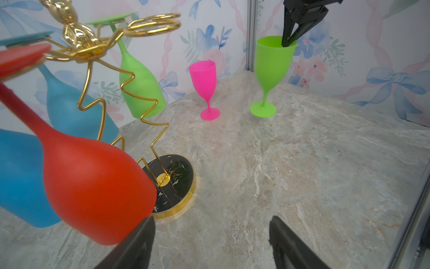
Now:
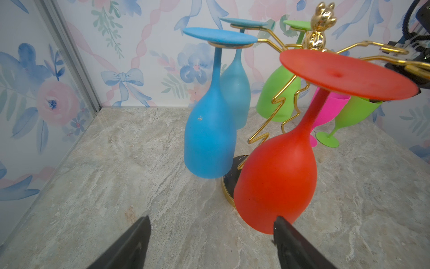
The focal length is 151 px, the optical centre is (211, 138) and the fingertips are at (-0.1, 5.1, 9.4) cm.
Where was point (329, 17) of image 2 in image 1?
[61, 7]
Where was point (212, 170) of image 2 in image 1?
[48, 213]
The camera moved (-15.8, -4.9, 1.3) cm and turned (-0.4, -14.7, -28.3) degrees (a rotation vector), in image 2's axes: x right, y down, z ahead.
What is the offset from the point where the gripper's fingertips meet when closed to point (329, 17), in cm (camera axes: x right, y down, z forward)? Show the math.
Match in image 1: (61, 7)
Lens distortion: small
Corrected for the turn = (61, 7) rotated by (0.4, 14.7, 28.3) degrees = (186, -17)
Parallax in x = 186 − 329 = -143 px
Pixels from centre = 186 − 211 = -25 px
Depth = (focal length × move right − pixels from centre × move ahead) ÷ parallax = (151 × (-15.8) − (-25) × 1.3) ÷ (-143) = (-2385.8 − (-32.5)) ÷ (-143) = -2353.3 ÷ (-143) = 16.5 cm
Right of the camera ≈ 12.9 cm
Down from the camera ≈ -12.4 cm
From the fingertips = (right, down, depth) − fingertips = (12.9, -12.4, 16.5) − (-0.1, 5.1, 9.4) = (13.0, -17.5, 7.1) cm
Between the fingers? no
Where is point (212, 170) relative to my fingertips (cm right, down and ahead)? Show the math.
Match in image 1: (48, 213)
Lens distortion: small
Corrected for the turn = (48, 213) rotated by (0.4, 14.7, 28.3) degrees = (103, 136)
Parallax in x = 103 − 212 = -109 px
Pixels from centre = 103 − 211 = -108 px
Depth = (focal length × move right − pixels from centre × move ahead) ÷ parallax = (151 × (-15.8) − (-108) × 1.3) ÷ (-109) = (-2385.8 − (-140.4)) ÷ (-109) = -2245.4 ÷ (-109) = 20.6 cm
Right of the camera ≈ 0.2 cm
Down from the camera ≈ 4.1 cm
From the fingertips = (right, down, depth) − fingertips = (0.2, 4.1, 20.6) − (-0.1, 5.1, 9.4) = (0.3, -1.0, 11.2) cm
Between the fingers? no
